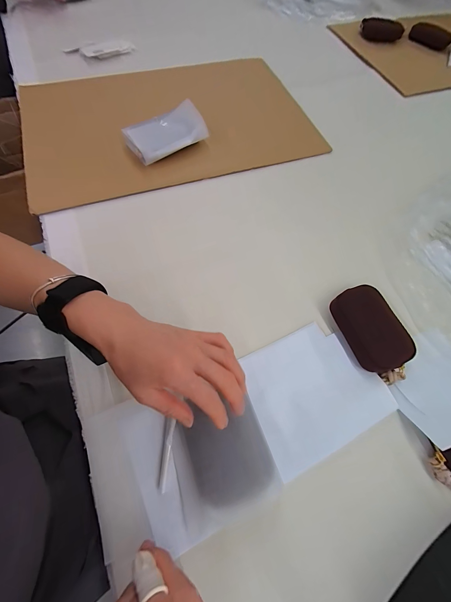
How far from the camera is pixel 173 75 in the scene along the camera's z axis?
59.8 cm

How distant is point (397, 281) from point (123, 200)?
0.478 metres

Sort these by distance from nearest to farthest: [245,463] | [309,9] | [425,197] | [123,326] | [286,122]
[123,326] → [245,463] → [425,197] → [286,122] → [309,9]

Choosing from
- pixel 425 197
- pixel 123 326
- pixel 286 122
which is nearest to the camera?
pixel 123 326

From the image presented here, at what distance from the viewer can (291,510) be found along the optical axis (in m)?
0.310

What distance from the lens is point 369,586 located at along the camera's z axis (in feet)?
0.821

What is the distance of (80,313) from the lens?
234 mm

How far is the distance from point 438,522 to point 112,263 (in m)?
0.521

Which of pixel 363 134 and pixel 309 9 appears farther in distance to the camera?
pixel 309 9

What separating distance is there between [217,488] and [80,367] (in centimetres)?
21.9

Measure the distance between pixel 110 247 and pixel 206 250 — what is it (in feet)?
0.513

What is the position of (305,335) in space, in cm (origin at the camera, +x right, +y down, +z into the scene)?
(11.0, 4.7, 33.9)

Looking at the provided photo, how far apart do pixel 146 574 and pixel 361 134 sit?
92.6 centimetres

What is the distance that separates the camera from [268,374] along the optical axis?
322mm

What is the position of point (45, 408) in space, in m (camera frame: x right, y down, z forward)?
(-0.235, 0.140, 0.322)

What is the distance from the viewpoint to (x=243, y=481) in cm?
25.9

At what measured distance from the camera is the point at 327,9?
2.474 ft

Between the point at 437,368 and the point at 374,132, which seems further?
the point at 374,132

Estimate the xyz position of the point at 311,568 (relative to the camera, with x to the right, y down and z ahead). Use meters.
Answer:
(0.096, 0.297, 0.273)

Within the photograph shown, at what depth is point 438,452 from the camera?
28.6 cm

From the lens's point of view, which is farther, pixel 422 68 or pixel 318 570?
pixel 422 68

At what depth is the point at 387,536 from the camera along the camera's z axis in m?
0.267

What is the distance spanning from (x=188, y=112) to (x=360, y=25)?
2.194 feet
